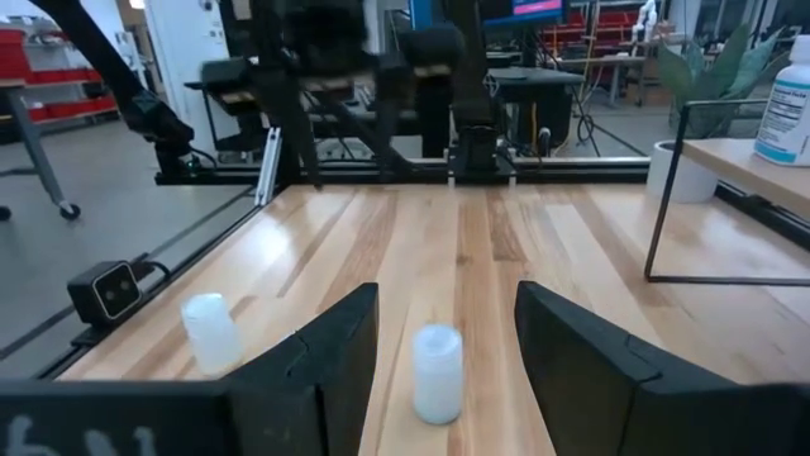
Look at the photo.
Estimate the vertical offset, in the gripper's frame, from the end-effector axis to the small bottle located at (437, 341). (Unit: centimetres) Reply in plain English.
The gripper should go 10.4 cm down.

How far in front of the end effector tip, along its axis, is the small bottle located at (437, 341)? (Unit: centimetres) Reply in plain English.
About 13.1 cm along the axis.

